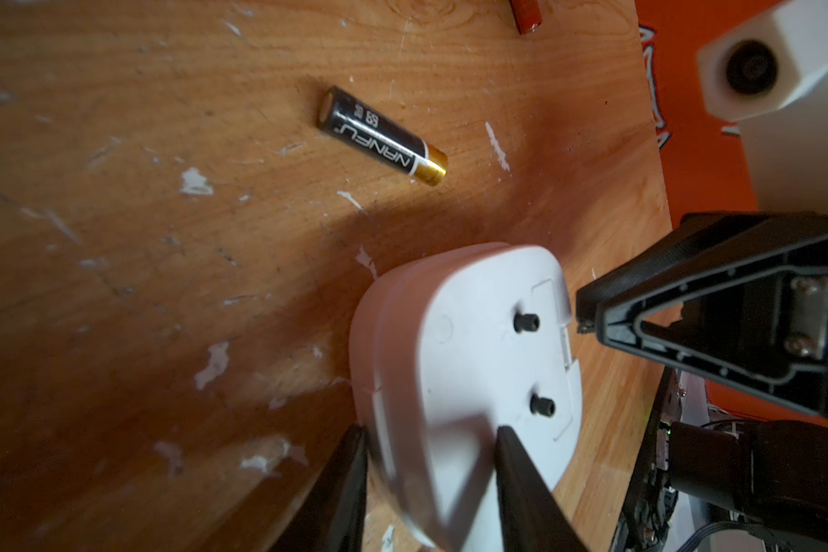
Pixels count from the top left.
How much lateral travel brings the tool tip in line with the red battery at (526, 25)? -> 54mm right
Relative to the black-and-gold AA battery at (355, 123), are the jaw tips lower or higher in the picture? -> lower
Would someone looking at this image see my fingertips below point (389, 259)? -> yes
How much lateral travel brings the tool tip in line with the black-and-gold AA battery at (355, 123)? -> 27mm left
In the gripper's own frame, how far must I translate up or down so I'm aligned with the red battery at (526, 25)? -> 126mm up
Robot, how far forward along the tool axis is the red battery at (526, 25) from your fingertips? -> 170mm
